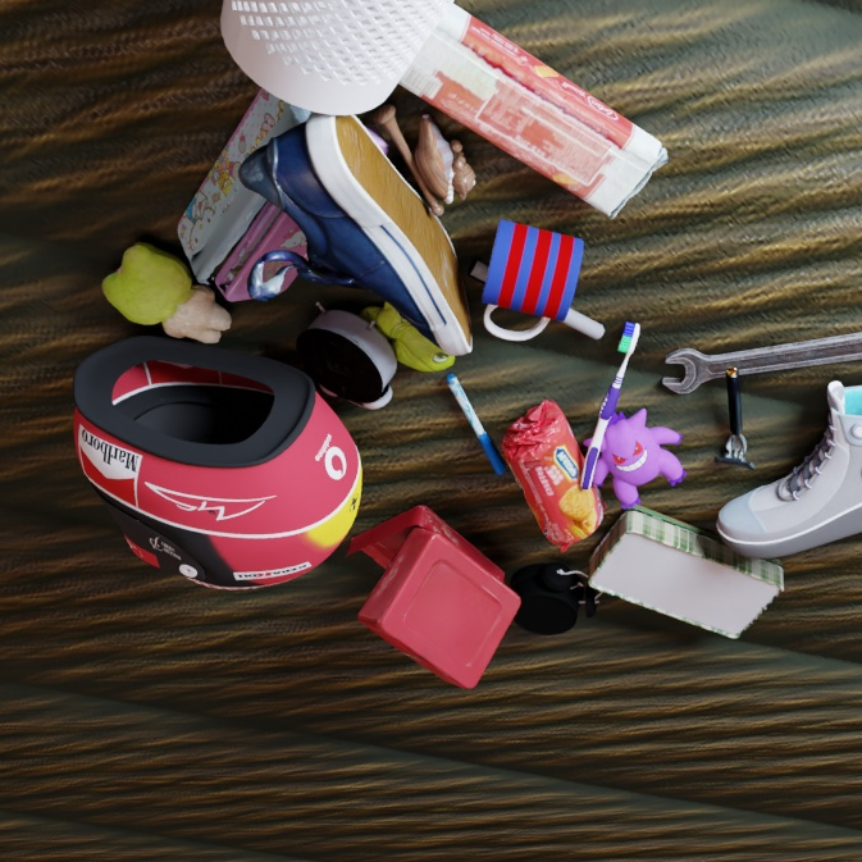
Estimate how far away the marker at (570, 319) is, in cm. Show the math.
Edges: (470, 271), (601, 338)
True size across the view ≈ 13.8 cm
Size in the image = √((601 − 470)² + (338 − 271)²) = 147 px
Focal length ≈ 1180 px
Distance = focal length × true size / size in the image = 1180 × 13.8 / 147 = 110.8 cm
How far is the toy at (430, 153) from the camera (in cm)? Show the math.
Edges: (383, 105), (450, 205)
True size across the view ≈ 10.1 cm
Size in the image = √((450 − 383)² + (205 − 105)²) = 120 px
Distance = focal length × true size / size in the image = 1180 × 10.1 / 120 = 99.3 cm
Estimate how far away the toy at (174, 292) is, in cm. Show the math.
Edges: (120, 262), (221, 338)
True size across the view ≈ 11.9 cm
Size in the image = √((221 − 120)² + (338 − 262)²) = 126 px
Distance = focal length × true size / size in the image = 1180 × 11.9 / 126 = 111.4 cm
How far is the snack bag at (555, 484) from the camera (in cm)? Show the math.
Edges: (525, 412), (589, 537)
True size across the view ≈ 14.5 cm
Size in the image = √((589 − 525)² + (537 − 412)²) = 140 px
Distance = focal length × true size / size in the image = 1180 × 14.5 / 140 = 122.2 cm
